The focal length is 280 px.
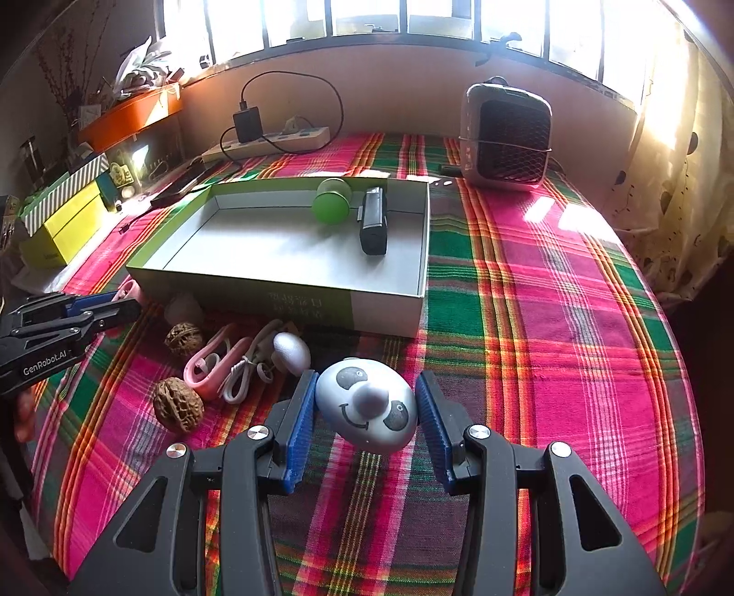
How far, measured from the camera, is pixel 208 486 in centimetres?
6.2

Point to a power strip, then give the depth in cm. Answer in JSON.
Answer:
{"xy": [287, 143], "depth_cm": 41.5}

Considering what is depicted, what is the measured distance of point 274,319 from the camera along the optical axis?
0.534ft

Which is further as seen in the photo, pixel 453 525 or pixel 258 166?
pixel 258 166

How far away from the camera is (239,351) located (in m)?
0.15

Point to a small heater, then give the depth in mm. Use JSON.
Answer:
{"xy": [507, 138], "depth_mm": 246}

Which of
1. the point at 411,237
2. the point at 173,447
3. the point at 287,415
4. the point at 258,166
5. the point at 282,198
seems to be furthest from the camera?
the point at 258,166

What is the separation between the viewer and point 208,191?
0.27 meters

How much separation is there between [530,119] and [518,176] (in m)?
0.07

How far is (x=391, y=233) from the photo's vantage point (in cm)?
23.6

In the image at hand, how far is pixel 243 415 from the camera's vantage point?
137mm

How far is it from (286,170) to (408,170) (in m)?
0.17

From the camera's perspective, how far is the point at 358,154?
1.292ft

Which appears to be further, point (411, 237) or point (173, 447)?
point (411, 237)

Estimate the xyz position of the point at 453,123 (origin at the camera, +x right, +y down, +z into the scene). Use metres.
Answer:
(0.173, -0.359, 0.444)

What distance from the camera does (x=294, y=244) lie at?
9.16 inches

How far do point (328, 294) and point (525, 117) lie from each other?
29.5 cm

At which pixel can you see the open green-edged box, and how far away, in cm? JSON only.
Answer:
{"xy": [390, 307], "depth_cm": 14.9}

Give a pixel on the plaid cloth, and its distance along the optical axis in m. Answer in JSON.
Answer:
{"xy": [551, 367], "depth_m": 0.145}

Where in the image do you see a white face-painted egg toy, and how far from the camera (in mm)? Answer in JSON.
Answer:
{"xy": [367, 406], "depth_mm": 99}

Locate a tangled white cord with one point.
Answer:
(243, 372)

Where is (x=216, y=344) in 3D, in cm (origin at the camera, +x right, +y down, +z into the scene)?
(-8.8, 2.2, 15.0)

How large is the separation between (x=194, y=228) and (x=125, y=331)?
0.14m
